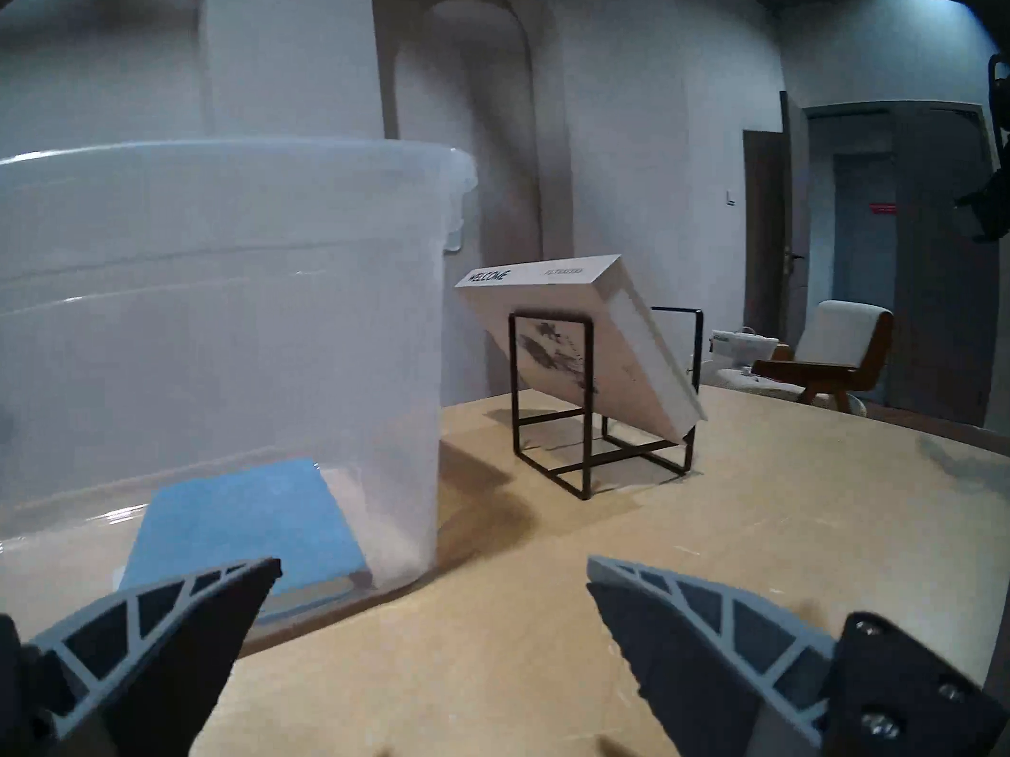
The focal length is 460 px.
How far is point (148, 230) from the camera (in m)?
0.15
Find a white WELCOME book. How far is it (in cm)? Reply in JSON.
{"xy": [641, 388], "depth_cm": 34.3}
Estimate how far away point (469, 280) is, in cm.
47.3
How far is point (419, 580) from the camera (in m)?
0.28
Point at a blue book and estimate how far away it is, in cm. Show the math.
Position in the image: (277, 510)
Endpoints: (124, 572), (348, 525)
Size in pixels = sqrt((348 - 124)^2 + (572 - 525)^2) = 229 px
Real size ≈ 10.3 cm
Depth = focal length * real size / size in pixels = 460 * 10.3 / 229 = 20.7 cm
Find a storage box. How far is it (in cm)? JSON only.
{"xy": [73, 333], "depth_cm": 15.0}
